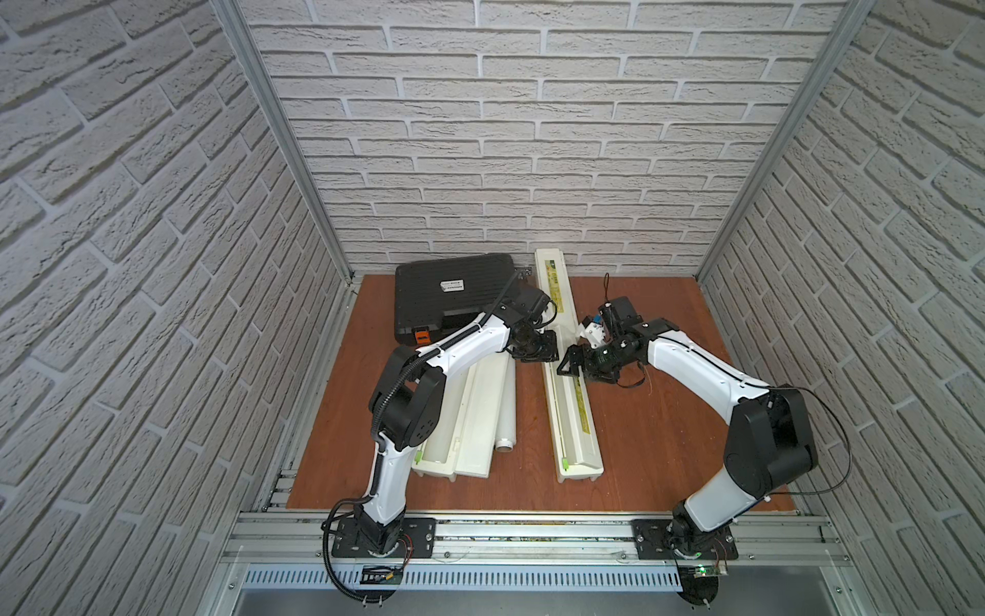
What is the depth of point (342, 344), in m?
1.068
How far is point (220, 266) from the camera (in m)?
0.711
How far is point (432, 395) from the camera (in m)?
0.512
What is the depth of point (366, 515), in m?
0.643
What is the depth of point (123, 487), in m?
0.539
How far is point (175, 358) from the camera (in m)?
0.618
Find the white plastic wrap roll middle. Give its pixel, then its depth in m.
(507, 436), 0.848 m
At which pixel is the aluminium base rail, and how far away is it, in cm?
(475, 550), 74.4 cm
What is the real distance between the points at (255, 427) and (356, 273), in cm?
58.3
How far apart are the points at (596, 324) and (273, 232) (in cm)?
78.6
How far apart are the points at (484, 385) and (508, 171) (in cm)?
56.7
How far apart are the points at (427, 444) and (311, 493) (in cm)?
28.2
